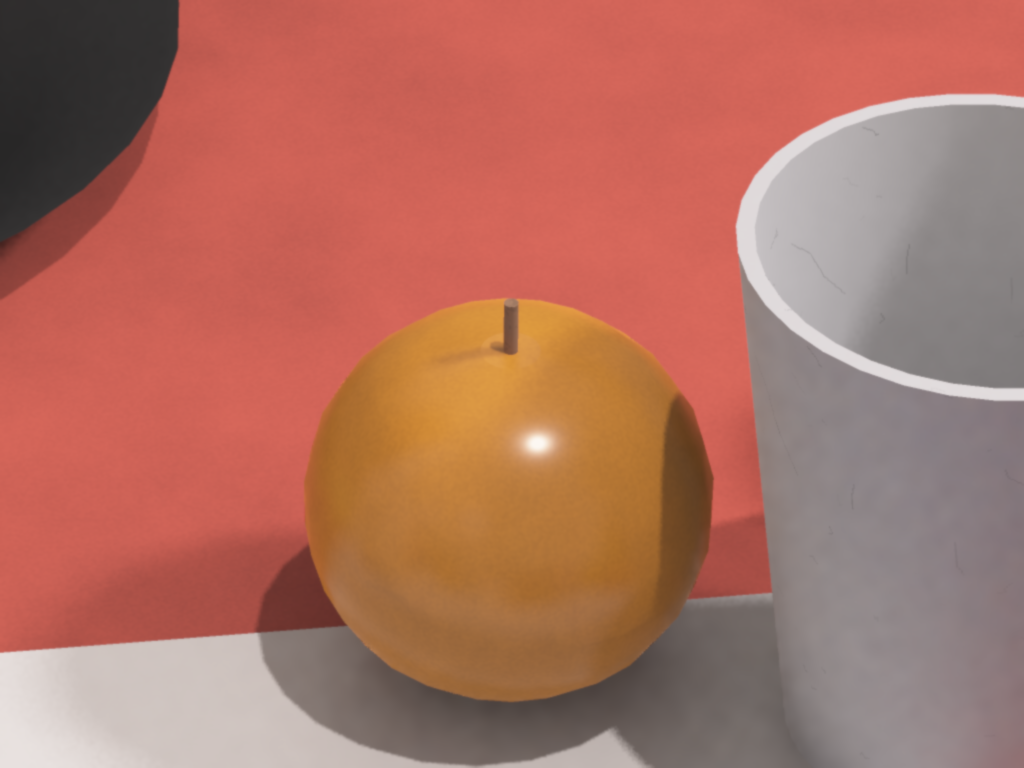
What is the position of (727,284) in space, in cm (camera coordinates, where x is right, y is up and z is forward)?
(4.3, 2.0, 87.8)

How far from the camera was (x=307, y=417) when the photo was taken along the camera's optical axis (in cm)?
84.3

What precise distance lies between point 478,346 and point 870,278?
0.225ft

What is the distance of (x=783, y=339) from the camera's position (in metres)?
0.699

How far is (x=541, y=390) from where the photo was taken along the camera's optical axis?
743 mm

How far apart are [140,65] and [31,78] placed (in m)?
0.026

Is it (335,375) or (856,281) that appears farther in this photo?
(335,375)

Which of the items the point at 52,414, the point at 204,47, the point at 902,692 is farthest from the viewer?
the point at 204,47

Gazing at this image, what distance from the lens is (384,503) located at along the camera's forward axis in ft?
2.433

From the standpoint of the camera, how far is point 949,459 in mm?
692

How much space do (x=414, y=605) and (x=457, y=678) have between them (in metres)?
0.018

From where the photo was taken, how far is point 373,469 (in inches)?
29.28

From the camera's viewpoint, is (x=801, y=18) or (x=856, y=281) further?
(x=801, y=18)

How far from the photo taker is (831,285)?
0.753 m

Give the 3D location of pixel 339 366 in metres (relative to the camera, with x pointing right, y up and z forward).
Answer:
(-0.033, 0.003, 0.856)

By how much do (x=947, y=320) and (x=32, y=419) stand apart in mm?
184

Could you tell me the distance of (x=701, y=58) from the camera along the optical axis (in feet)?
3.088

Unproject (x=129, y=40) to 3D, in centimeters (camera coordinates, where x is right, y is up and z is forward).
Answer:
(-7.9, 7.1, 91.5)

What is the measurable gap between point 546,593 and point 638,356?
47 mm

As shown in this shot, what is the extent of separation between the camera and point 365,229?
2.925ft

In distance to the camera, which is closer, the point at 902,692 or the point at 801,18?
the point at 902,692

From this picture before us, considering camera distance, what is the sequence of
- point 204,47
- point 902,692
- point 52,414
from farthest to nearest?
1. point 204,47
2. point 52,414
3. point 902,692

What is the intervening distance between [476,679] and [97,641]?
0.079 m
